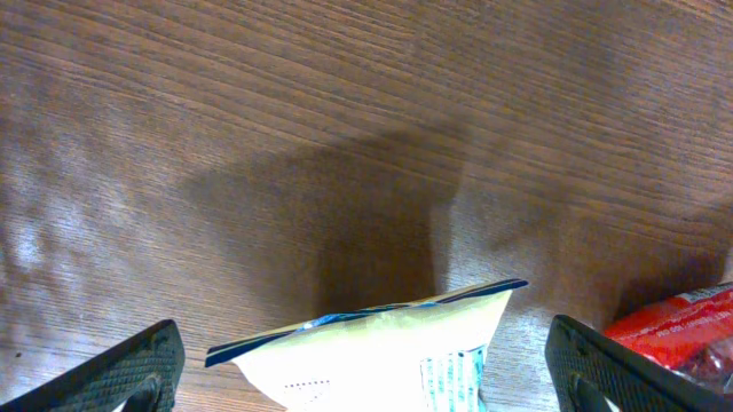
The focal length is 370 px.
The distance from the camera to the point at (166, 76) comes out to 0.167 metres.
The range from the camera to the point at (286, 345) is 0.158 metres.
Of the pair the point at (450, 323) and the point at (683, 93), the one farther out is the point at (683, 93).
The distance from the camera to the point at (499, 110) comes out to 0.180 metres.
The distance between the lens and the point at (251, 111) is 0.175 metres.
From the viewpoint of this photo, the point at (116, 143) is 0.177 metres away.
